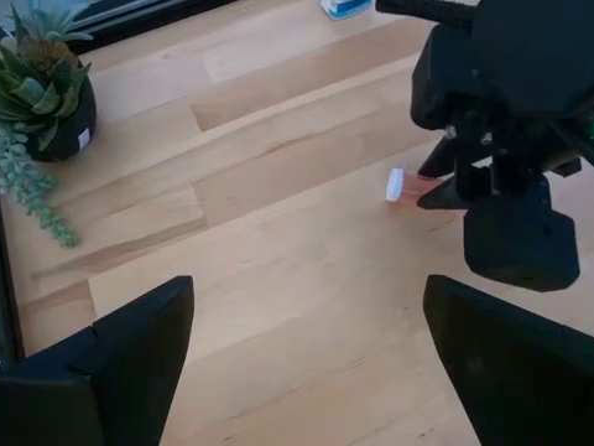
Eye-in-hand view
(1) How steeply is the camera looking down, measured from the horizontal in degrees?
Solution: 68 deg.
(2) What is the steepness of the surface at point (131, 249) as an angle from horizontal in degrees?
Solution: 0 deg.
